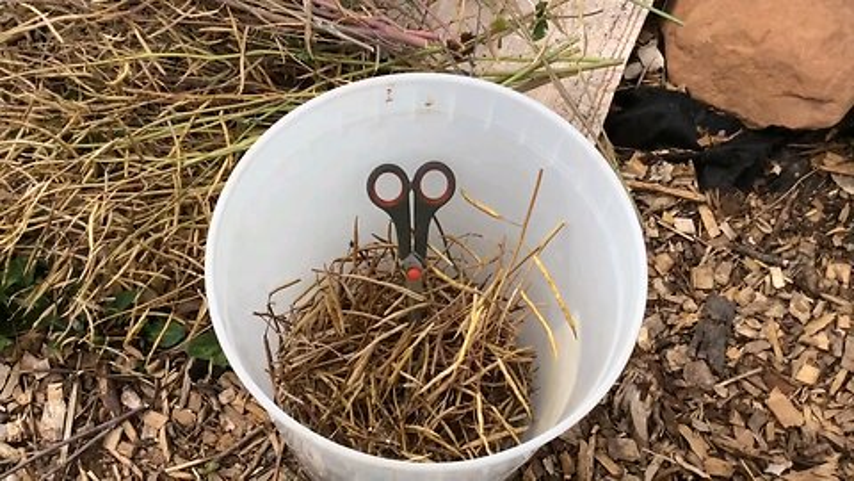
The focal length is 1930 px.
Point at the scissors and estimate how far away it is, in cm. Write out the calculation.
Position in the image: (404, 214)
Endpoints: (415, 173), (415, 291)
Apparent size = 291 - 173 = 118 px
Actual size ≈ 10.0 cm
Distance from the camera = focal length · actual size / apparent size = 1930 · 10.0 / 118 = 163.6 cm
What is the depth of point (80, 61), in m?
1.953
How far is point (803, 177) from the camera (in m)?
2.022
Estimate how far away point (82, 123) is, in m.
1.914
